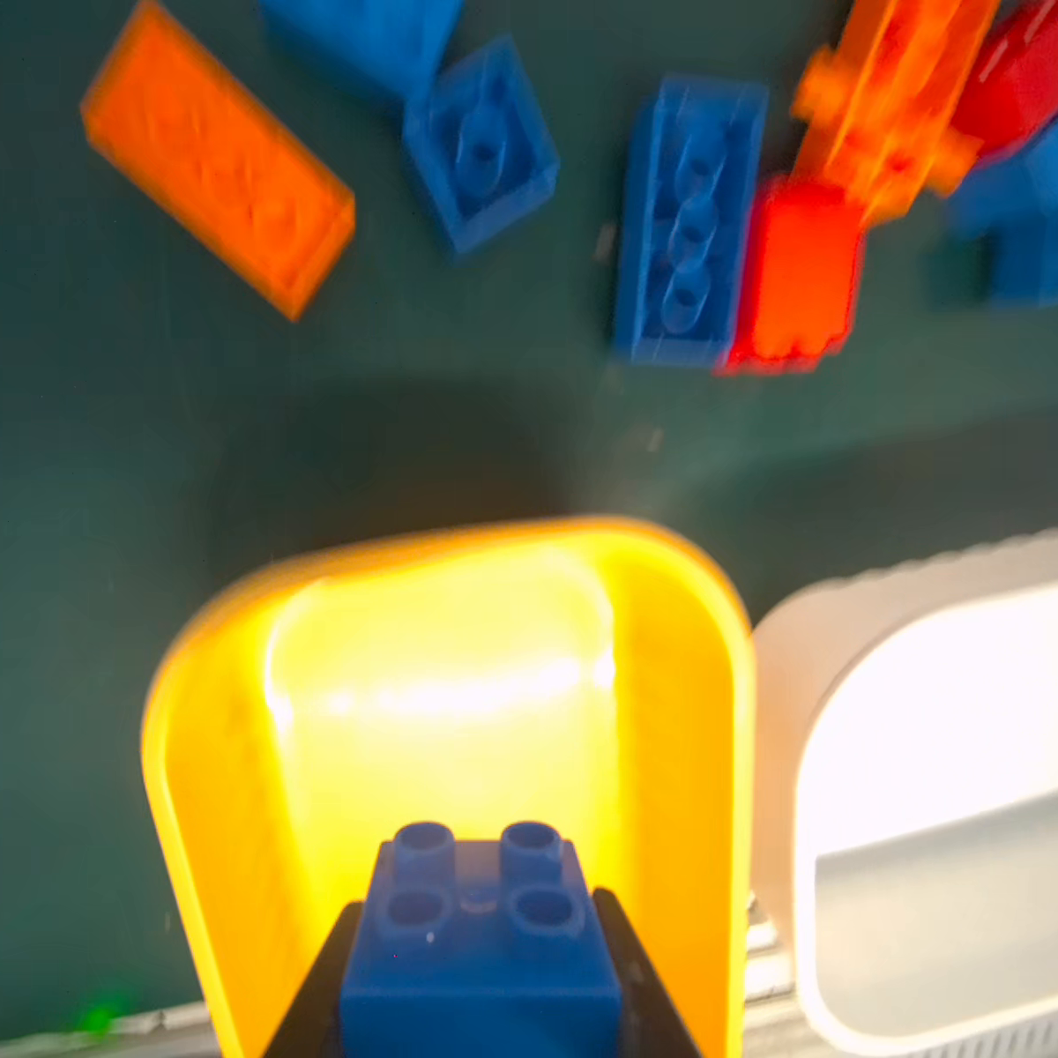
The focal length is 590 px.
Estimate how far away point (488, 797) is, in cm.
22.8
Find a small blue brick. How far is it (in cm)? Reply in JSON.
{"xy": [696, 137], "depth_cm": 16.9}
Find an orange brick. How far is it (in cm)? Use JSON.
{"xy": [174, 119], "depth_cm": 15.5}
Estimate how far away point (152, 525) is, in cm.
19.4
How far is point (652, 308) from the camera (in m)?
0.18
